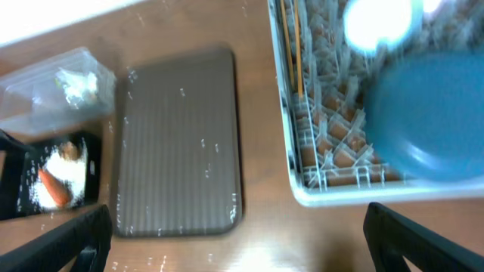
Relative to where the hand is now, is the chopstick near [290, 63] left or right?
Right
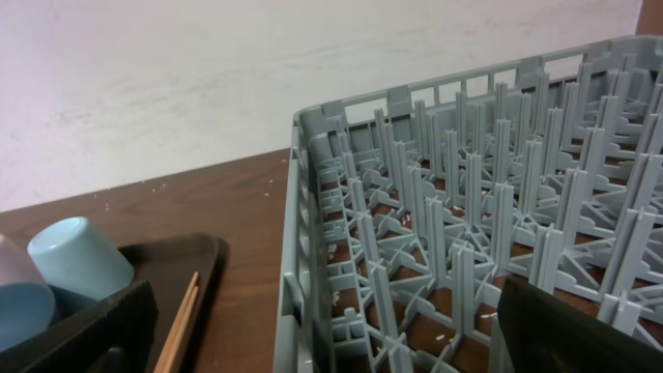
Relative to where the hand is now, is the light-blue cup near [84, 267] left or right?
Left
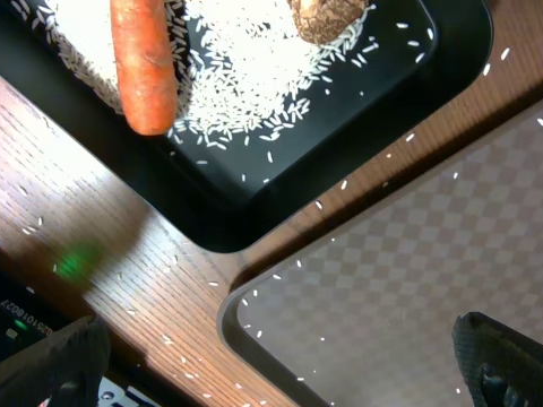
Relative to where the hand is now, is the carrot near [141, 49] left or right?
Left
